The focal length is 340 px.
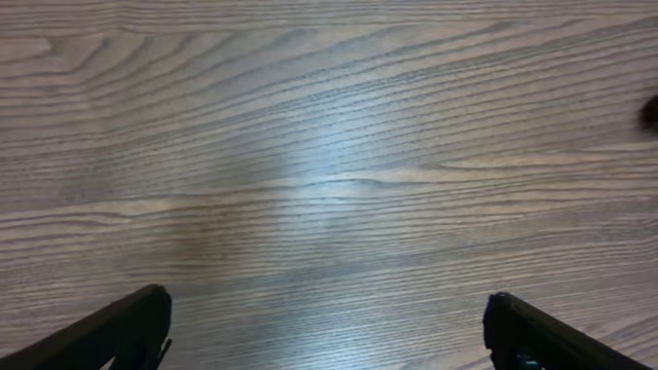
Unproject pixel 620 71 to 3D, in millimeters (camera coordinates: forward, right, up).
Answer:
(312, 274, 108)

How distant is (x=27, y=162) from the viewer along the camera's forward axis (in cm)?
23.7

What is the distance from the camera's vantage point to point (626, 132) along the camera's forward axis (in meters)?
0.313

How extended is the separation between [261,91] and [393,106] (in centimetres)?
10.8

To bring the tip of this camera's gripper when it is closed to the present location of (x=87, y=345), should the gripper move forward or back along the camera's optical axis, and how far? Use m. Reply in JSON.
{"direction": "back", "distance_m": 0.031}

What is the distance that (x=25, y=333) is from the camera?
23.6 cm

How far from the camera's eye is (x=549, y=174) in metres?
0.300

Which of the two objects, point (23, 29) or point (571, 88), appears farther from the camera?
point (571, 88)

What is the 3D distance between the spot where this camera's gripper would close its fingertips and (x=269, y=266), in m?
0.176

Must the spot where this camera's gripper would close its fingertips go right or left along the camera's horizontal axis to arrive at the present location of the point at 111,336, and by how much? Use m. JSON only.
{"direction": "left", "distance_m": 0.046}

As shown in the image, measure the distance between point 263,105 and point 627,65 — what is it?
0.341 meters

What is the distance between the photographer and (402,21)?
0.280 metres

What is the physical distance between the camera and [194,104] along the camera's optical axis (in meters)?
0.255

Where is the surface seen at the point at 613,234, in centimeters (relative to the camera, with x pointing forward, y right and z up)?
(31.0, 26.5, -4.6)

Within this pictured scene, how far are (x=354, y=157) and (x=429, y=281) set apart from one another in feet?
0.401

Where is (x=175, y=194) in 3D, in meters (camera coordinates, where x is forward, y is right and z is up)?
(0.252, -0.117, -0.007)

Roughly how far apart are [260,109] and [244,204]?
0.246 ft

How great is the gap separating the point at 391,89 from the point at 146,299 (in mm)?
243

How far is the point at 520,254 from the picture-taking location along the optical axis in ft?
0.969

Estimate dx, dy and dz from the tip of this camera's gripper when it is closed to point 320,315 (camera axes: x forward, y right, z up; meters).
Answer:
(0.173, -0.007, -0.070)

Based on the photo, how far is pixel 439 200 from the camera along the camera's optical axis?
28.4 centimetres

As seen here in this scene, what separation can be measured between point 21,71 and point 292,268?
0.798ft

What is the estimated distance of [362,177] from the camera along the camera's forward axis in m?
0.274

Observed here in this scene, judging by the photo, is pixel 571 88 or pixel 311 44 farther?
pixel 571 88

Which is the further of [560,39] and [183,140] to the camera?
[560,39]
